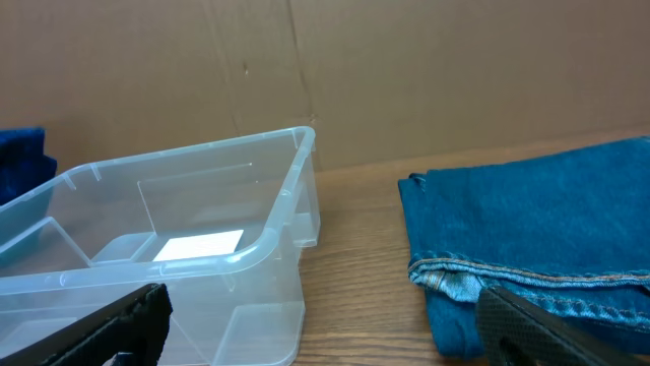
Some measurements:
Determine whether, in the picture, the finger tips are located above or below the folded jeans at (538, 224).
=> below
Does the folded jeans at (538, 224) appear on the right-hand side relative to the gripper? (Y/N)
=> Y
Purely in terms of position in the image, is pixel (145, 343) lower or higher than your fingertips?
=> lower
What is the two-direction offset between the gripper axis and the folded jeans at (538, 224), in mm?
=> right 205 millimetres, then down 95 millimetres
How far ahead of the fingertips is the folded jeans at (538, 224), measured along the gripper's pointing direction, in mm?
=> 197 millimetres
